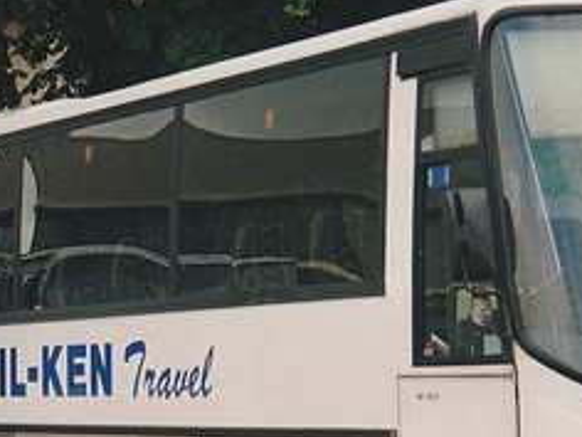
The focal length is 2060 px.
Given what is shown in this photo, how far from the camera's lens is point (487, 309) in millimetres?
8965

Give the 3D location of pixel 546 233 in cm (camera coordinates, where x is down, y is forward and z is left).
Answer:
(6, 890, -111)

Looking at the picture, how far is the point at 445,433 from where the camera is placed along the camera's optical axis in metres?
9.27

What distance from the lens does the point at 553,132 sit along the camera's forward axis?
357 inches

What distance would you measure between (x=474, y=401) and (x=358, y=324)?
1.05 meters

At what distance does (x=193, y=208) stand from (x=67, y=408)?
1.93 metres

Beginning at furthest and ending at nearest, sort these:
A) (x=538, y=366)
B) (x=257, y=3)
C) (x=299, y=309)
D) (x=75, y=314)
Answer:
(x=257, y=3)
(x=75, y=314)
(x=299, y=309)
(x=538, y=366)

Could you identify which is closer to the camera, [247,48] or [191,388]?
[191,388]

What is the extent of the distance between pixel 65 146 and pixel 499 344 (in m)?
4.86

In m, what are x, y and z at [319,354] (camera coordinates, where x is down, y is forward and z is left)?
(0.68, 10.26, -0.14)

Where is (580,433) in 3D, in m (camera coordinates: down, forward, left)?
(0.91, 8.64, -1.22)

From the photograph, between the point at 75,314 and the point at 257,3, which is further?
the point at 257,3

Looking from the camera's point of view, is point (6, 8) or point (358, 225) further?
point (6, 8)

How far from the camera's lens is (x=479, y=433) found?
903 cm

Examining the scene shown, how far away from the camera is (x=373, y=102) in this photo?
10099 millimetres

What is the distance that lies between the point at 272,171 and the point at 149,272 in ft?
4.56

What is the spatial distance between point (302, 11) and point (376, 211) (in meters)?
5.93

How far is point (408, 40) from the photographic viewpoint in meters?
9.87

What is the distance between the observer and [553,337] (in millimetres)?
8734

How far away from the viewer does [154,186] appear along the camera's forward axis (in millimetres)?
11950

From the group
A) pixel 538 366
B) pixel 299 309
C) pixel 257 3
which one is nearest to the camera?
pixel 538 366

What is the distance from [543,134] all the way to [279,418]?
93.6 inches

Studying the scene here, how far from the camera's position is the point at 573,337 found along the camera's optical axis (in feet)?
28.6
